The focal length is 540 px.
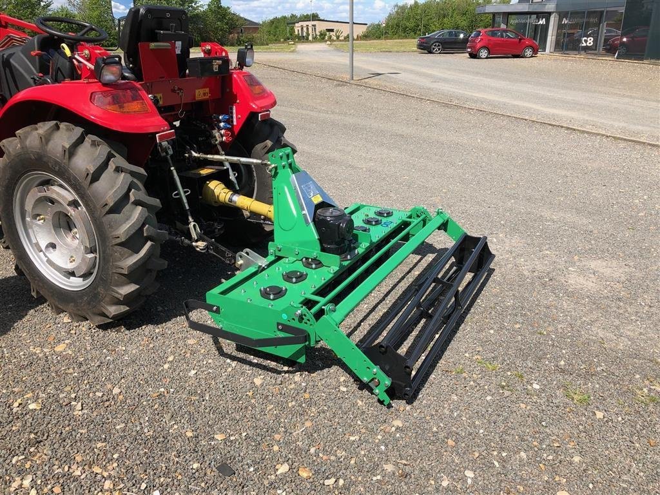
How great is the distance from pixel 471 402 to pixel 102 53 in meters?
2.96

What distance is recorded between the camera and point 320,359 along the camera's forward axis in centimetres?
312

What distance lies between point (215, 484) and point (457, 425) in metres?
1.16

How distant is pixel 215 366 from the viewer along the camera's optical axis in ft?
10.1

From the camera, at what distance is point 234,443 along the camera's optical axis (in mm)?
2514

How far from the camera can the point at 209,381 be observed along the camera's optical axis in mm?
2947

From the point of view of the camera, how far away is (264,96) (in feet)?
13.4

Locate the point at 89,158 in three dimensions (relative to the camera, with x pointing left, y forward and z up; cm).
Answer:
(134, 302, 49)

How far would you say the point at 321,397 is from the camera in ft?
9.25

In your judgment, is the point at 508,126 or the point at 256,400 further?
the point at 508,126

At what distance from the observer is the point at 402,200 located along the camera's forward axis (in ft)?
19.1

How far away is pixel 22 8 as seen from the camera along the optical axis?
3008 cm

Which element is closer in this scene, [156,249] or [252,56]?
[156,249]

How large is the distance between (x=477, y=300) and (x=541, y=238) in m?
1.44

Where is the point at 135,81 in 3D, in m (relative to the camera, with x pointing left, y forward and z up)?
(1.19, 3.31, 1.02)

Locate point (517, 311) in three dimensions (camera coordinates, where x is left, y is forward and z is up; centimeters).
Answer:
(-127, 366, -43)

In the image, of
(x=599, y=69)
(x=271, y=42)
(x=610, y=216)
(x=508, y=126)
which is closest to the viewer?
(x=610, y=216)

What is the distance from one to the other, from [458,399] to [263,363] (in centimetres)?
109

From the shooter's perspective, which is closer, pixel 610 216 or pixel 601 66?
pixel 610 216

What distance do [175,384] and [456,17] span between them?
50.2m

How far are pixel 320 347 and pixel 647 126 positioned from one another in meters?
8.83

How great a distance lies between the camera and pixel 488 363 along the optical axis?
310 cm

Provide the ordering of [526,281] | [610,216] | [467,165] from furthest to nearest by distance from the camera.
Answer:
1. [467,165]
2. [610,216]
3. [526,281]
